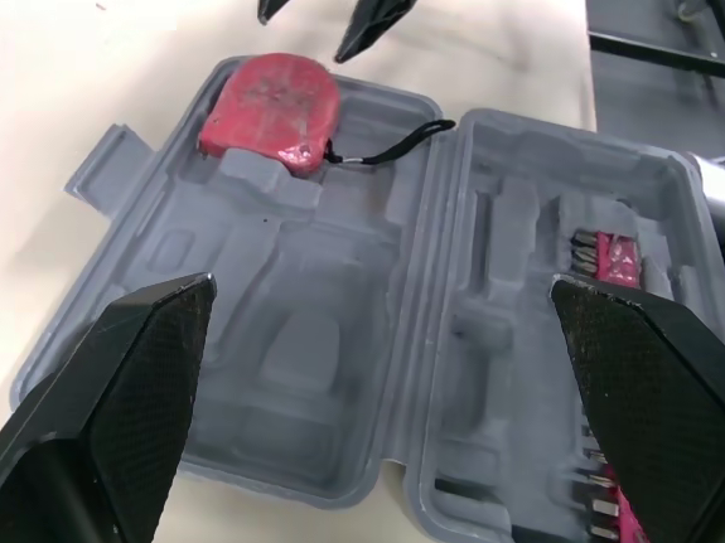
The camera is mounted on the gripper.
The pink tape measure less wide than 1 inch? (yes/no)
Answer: no
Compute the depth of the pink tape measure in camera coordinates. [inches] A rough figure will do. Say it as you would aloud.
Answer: ten inches
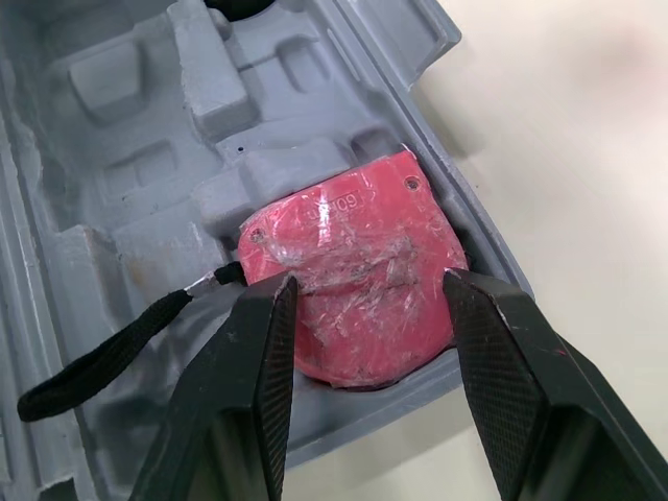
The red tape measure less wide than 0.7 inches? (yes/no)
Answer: no
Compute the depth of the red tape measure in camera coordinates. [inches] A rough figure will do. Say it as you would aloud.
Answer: four inches
